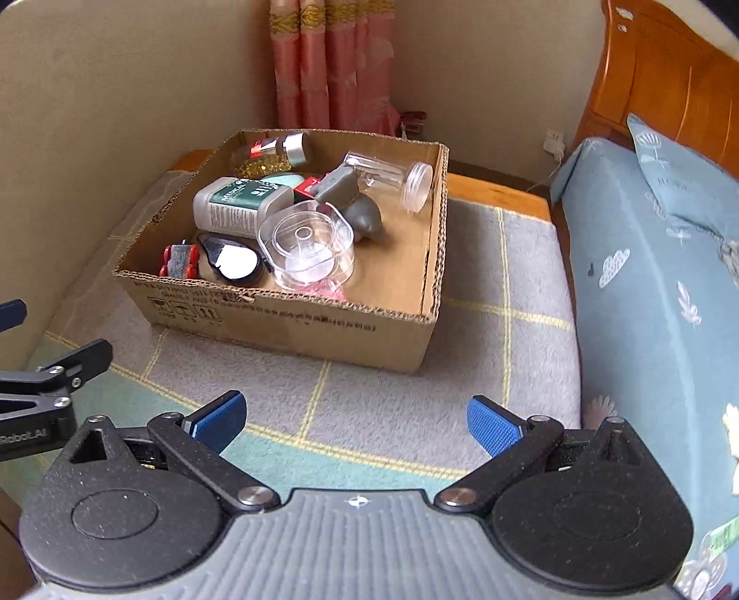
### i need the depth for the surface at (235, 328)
25.6 cm.

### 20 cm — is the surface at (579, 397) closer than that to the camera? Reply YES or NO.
NO.

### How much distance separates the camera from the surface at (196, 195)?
29.3 cm.

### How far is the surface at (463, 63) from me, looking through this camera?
96.6 cm.

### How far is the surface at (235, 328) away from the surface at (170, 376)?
8.0 cm.

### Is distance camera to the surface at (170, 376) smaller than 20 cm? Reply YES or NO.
NO.

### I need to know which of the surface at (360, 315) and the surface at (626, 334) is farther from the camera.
The surface at (626, 334).

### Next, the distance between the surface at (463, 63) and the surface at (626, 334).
106.6 cm.

